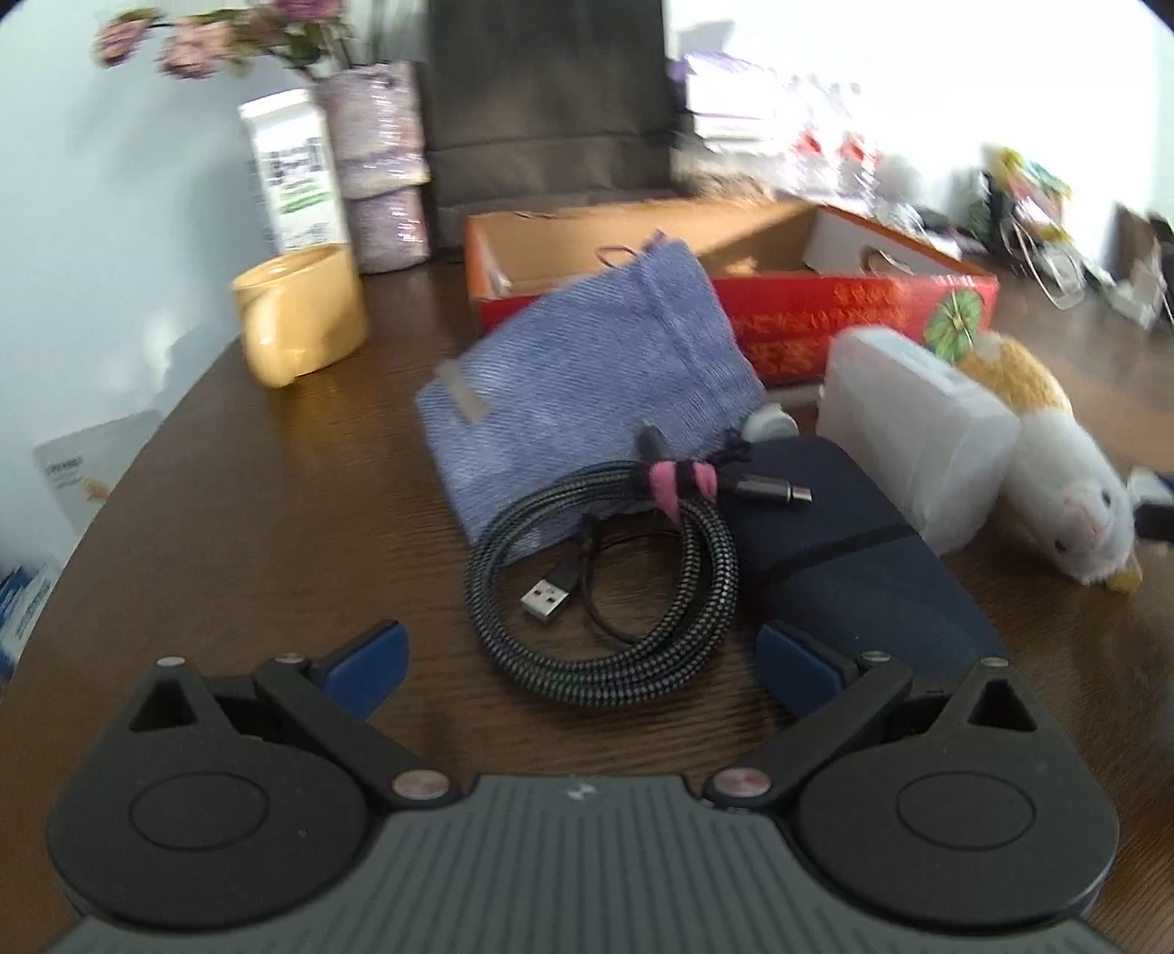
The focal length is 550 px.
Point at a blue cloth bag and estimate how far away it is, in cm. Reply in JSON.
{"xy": [629, 346], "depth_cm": 22.8}
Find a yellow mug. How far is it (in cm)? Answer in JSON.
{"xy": [299, 306], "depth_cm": 32.3}
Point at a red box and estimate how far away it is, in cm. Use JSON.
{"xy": [813, 249], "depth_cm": 45.7}
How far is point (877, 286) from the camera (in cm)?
25.1
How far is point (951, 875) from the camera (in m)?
0.036
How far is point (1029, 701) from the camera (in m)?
0.064
